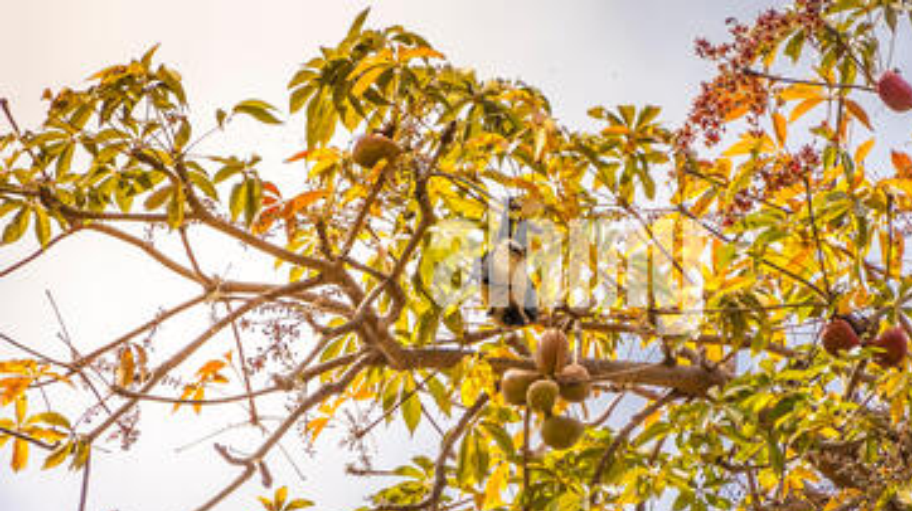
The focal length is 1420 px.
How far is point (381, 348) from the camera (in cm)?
254.5
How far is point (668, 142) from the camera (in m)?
2.728
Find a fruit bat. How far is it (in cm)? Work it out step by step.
Location: (510, 273)
Edges: (507, 200), (510, 325)
Span in the image = √((510 − 507)² + (325 − 200)²) = 125 px
Real span ≈ 21.1 cm
Depth = focal length × real span ÷ span in the image = 1420 × 21.1 ÷ 125 = 239.7 cm
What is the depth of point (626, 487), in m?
2.589
